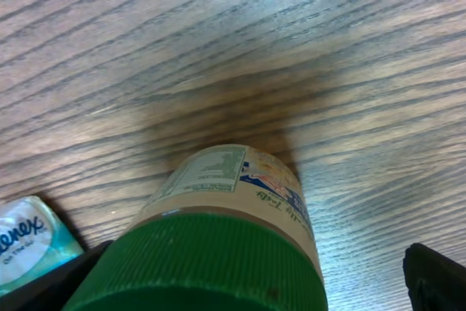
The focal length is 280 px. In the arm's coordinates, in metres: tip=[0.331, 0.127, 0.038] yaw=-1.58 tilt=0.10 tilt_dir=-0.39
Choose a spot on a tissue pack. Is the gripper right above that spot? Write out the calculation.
Tissue pack: at (23, 238)
Going straight down, the gripper lands at: (268, 195)
Offset right in the image ≈ -0.104 m
Offset up in the image ≈ -0.008 m
Image right, in the arm's axes = (cos(yaw), sin(yaw)) = (cos(-1.58), sin(-1.58)) = (-0.009, -1.000)
Image up, in the arm's axes = (-sin(yaw), cos(yaw)) = (1.000, -0.009)
Move = offset right * image right + offset up * image up = -0.104 * (-0.009, -1.000) + (-0.008) * (1.000, -0.009) = (-0.007, 0.104) m
New position = tip + move = (0.331, 0.127) + (-0.007, 0.104) = (0.324, 0.231) m
Length of the move = sqrt((-0.007)^2 + 0.104^2) = 0.104 m
Lined up (within 0.02 m)? 0.104 >= 0.02, so no
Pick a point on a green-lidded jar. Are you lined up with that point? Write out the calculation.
Green-lidded jar: at (231, 258)
Going straight down, the gripper lands at: (268, 195)
Offset right in the image ≈ -0.009 m
Offset up in the image ≈ 0.023 m (measured parallel to the ground, though from here the point appears below the landing spot)
Image right, in the arm's axes = (cos(yaw), sin(yaw)) = (cos(-1.58), sin(-1.58)) = (-0.009, -1.000)
Image up, in the arm's axes = (-sin(yaw), cos(yaw)) = (1.000, -0.009)
Move = offset right * image right + offset up * image up = -0.009 * (-0.009, -1.000) + 0.023 * (1.000, -0.009) = (0.023, 0.009) m
New position = tip + move = (0.331, 0.127) + (0.023, 0.009) = (0.354, 0.136) m
Length of the move = sqrt(0.023^2 + 0.009^2) = 0.025 m
Lined up (within 0.02 m)? 0.025 >= 0.02, so no
